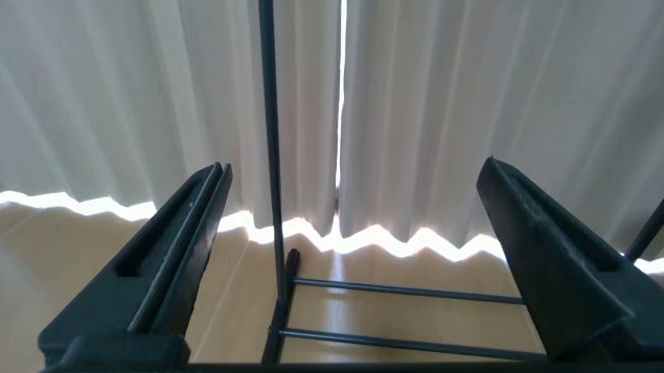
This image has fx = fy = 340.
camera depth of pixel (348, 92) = 0.84 metres
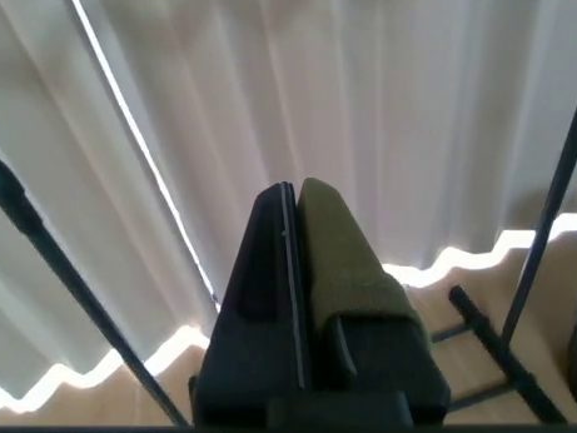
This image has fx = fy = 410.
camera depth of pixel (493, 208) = 1.06 metres
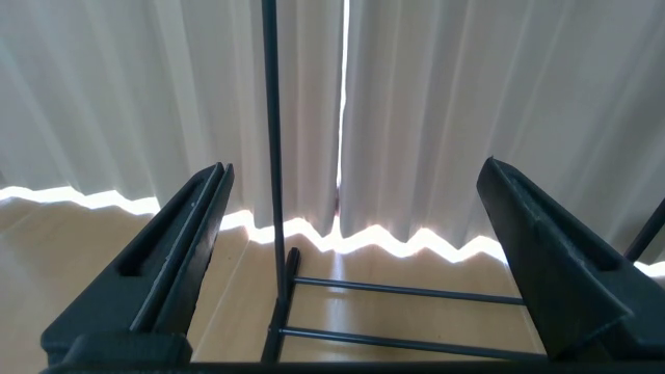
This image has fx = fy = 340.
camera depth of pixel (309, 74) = 0.85 metres
